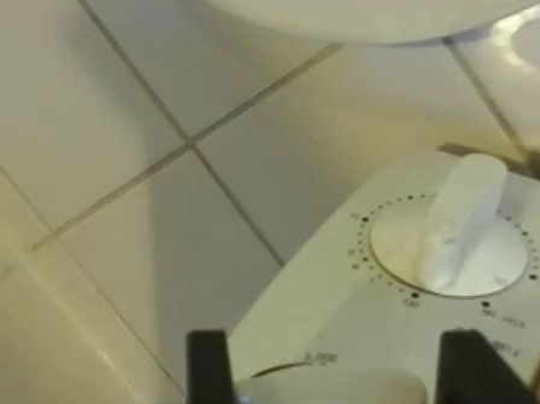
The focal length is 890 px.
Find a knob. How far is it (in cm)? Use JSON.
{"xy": [449, 244], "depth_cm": 21.4}
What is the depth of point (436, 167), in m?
0.245
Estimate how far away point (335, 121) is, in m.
0.308
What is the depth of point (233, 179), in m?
0.351
